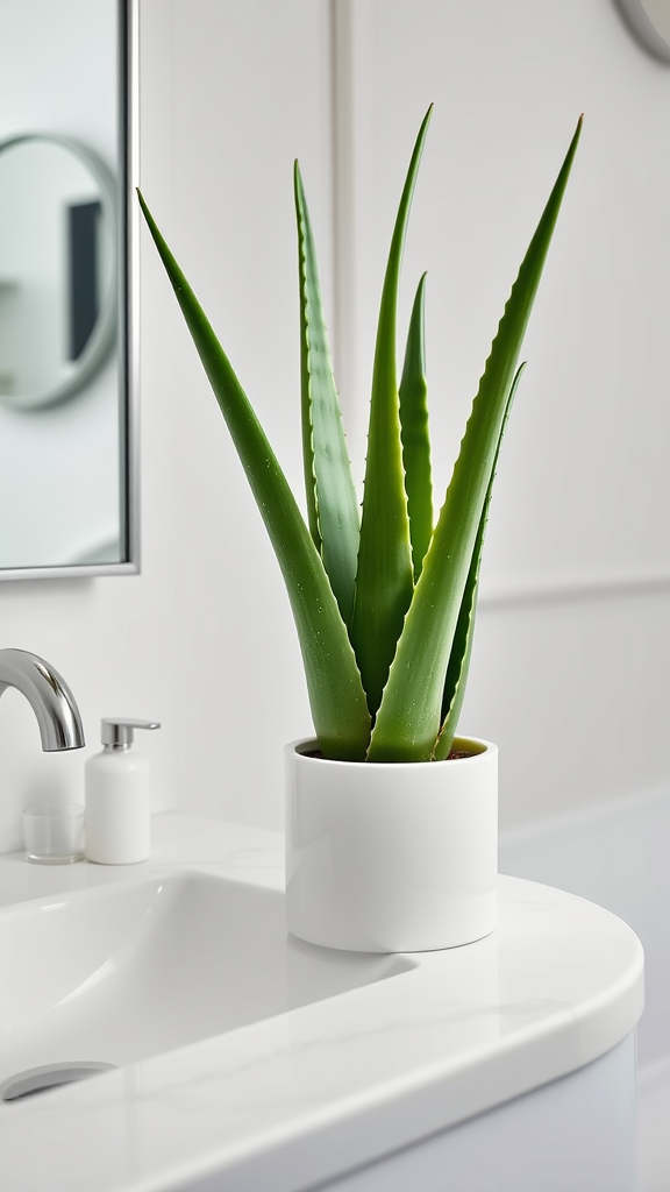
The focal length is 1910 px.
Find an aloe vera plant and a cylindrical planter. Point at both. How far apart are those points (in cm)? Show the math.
Aloe vera plant: at (392, 547), depth ≈ 144.7 cm
Cylindrical planter: at (392, 850), depth ≈ 139.6 cm
Difference across the image ≈ 22.3 cm
Depth difference = 144.7 - 139.6 = 5.1 cm
Straight-line distance = √(difference across the image² + depth difference²) = √(22.3² + 5.1²) = 22.9 cm
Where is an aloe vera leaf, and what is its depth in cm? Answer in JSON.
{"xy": [458, 525], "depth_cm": 139.9}
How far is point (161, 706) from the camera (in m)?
1.839
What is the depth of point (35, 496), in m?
1.683
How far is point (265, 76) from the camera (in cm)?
190.7
